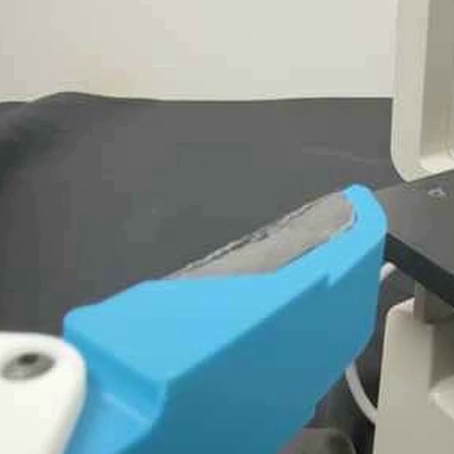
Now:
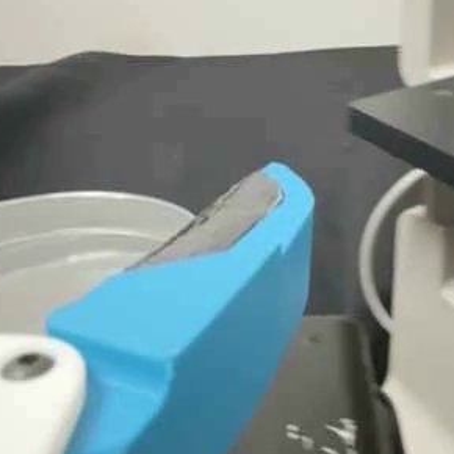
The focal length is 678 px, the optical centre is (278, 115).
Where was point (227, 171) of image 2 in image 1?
[206, 229]
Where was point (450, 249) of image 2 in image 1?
[437, 349]
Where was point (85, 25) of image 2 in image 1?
[65, 67]
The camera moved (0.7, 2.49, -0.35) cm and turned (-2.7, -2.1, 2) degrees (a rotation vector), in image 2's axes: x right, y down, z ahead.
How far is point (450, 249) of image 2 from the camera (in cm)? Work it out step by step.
Match in image 1: (437, 349)
Lens distortion: small
With the camera's turn undone = (437, 349) rotated by (2.7, 2.1, -2) degrees = (468, 310)
Disparity in y = 310 − 249 = 61 px
Pixels from centre = 310 − 115 = 195 px
Depth = (focal length × move down − pixels from centre × move ahead) ÷ disparity = (678 × 2.49 − 195 × (-0.35)) ÷ 61 = (1688.22 − (-68.25)) ÷ 61 = 1756.47 ÷ 61 = 28.8 cm
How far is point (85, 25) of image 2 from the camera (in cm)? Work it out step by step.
Match in image 1: (65, 67)
Lens distortion: small
With the camera's turn undone = (65, 67) rotated by (2.7, 2.1, -2) degrees = (89, 42)
Disparity in y = 42 − 25 = 17 px
Pixels from centre = 42 − 115 = -73 px
Depth = (focal length × move down − pixels from centre × move ahead) ÷ disparity = (678 × 2.49 − (-73) × (-0.35)) ÷ 17 = (1688.22 − 25.55) ÷ 17 = 1662.67 ÷ 17 = 97.8 cm
